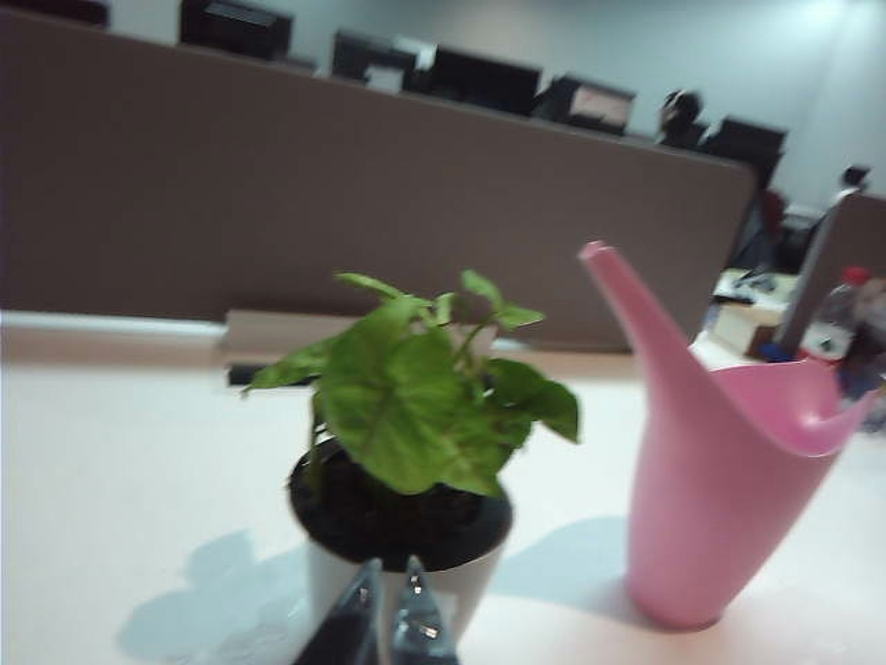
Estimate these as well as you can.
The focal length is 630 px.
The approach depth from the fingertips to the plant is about 143 mm.
